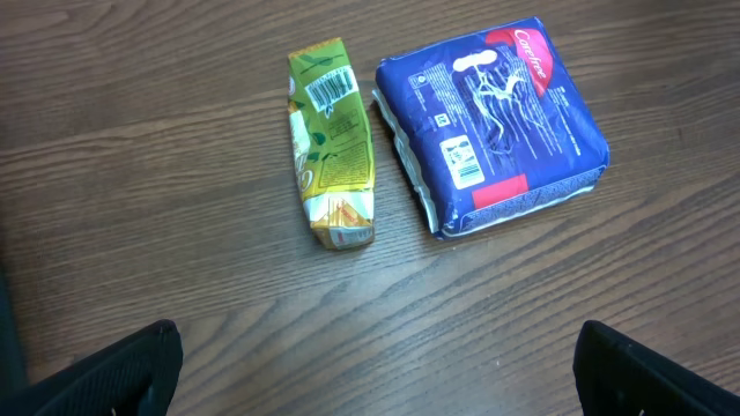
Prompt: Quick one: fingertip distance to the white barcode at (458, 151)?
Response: The fingertips are 167 mm from the white barcode at (458, 151).

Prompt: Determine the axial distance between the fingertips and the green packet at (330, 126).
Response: 168 mm or so.

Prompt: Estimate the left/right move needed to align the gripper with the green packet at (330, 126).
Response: Best guess: 26 mm left.

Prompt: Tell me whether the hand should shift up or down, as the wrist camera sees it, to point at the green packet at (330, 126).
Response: Nudge it up.

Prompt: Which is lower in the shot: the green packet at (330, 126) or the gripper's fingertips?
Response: The gripper's fingertips are lower in the shot.

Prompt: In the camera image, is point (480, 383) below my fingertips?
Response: Yes.

